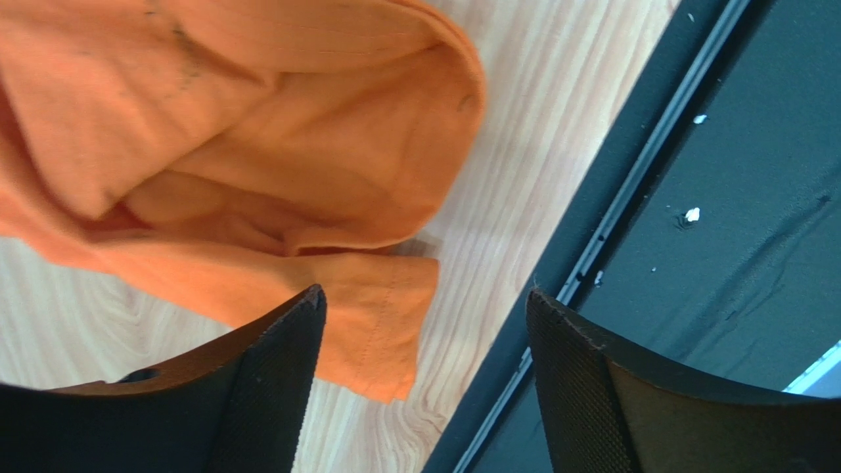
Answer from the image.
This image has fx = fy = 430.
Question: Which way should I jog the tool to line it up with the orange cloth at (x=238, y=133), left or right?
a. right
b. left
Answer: b. left

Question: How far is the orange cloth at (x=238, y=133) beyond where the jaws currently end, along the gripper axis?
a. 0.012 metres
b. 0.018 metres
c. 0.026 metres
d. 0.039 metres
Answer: d. 0.039 metres

